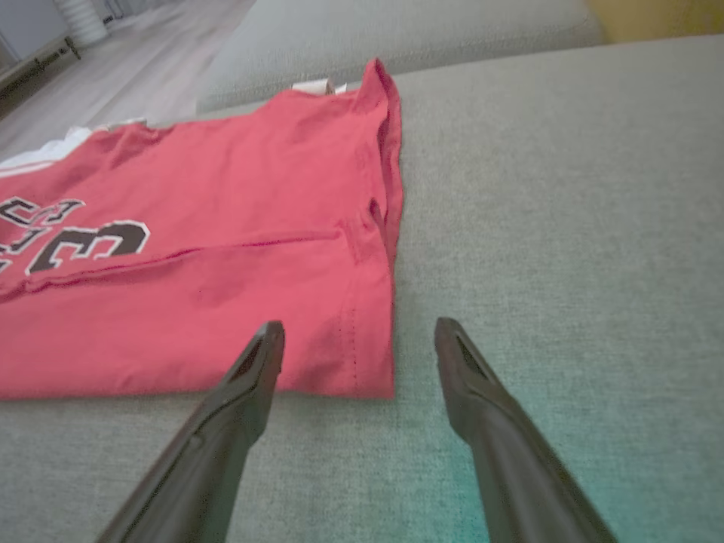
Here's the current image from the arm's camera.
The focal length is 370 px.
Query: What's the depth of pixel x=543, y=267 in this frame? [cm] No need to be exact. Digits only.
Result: 15
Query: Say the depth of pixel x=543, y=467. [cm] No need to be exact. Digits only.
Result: 6
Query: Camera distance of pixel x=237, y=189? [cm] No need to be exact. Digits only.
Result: 23
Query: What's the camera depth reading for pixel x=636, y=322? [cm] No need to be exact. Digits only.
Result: 13
